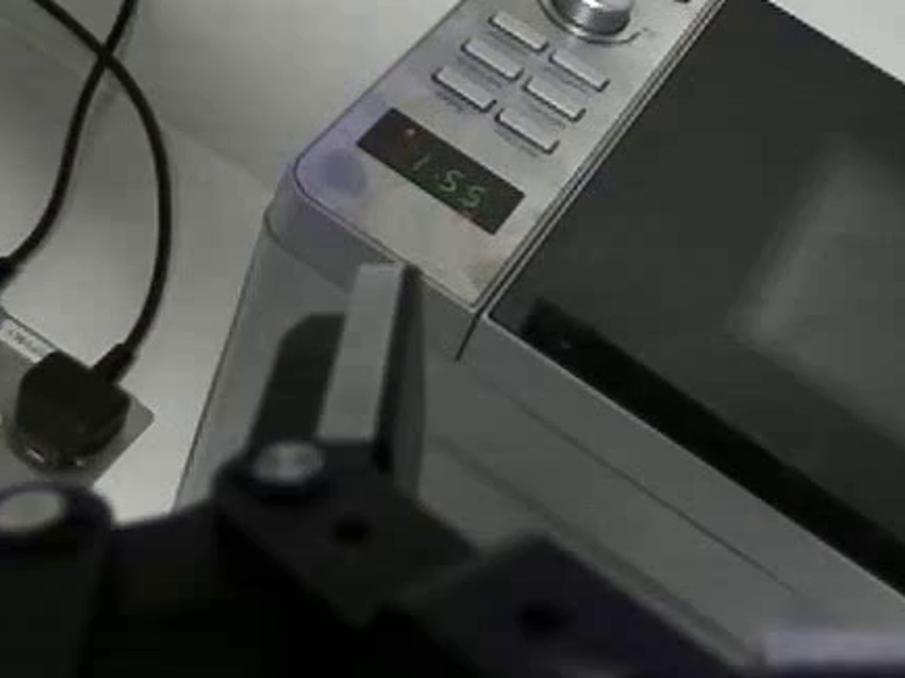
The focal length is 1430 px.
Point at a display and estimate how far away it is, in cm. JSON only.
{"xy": [401, 140], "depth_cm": 48.3}
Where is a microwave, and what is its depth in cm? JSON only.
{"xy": [808, 343], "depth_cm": 49.0}
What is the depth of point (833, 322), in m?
0.50
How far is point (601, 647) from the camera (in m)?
0.09
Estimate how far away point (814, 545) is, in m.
0.43
